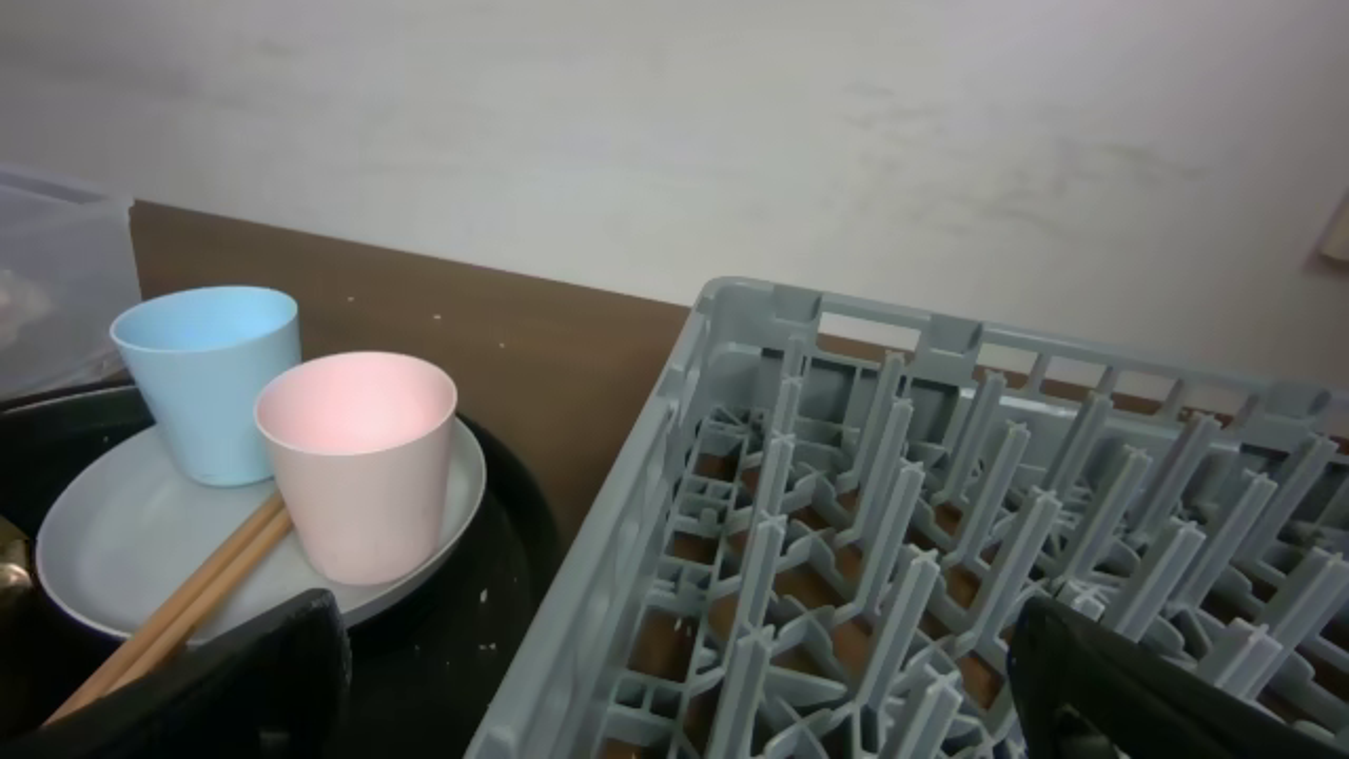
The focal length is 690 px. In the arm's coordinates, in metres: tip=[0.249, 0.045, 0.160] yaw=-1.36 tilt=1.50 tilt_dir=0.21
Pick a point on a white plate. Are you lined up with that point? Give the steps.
White plate: pixel (138, 523)
Where the gripper would land if it went straight down: below the picture
Error right in the picture: about -0.239 m
Error up in the picture: about 0.180 m
Picture right, in the arm's axes = (cos(yaw), sin(yaw)) = (cos(-1.36), sin(-1.36)) = (0.209, -0.978)
Picture up, in the arm's axes = (-sin(yaw), cos(yaw)) = (0.978, 0.209)
Move = error right * picture right + error up * picture up = -0.239 * (0.209, -0.978) + 0.180 * (0.978, 0.209) = (0.126, 0.271) m
Goal = tip + move = (0.249, 0.045) + (0.126, 0.271) = (0.375, 0.316) m
Length of the move = sqrt(0.126^2 + 0.271^2) = 0.299 m
Lined up (within 0.02 m)? 0.299 >= 0.02, so no
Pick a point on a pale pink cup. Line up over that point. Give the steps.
Pale pink cup: pixel (353, 414)
Where the gripper would land if it went straight down: below the picture
Error right in the picture: about -0.137 m
Error up in the picture: about 0.199 m
Picture right, in the arm's axes = (cos(yaw), sin(yaw)) = (cos(-1.36), sin(-1.36)) = (0.209, -0.978)
Picture up, in the arm's axes = (-sin(yaw), cos(yaw)) = (0.978, 0.209)
Move = error right * picture right + error up * picture up = -0.137 * (0.209, -0.978) + 0.199 * (0.978, 0.209) = (0.166, 0.176) m
Goal = tip + move = (0.249, 0.045) + (0.166, 0.176) = (0.415, 0.221) m
Length of the move = sqrt(0.166^2 + 0.176^2) = 0.242 m
Lined up before the move (within 0.02 m)? 0.242 >= 0.02, so no
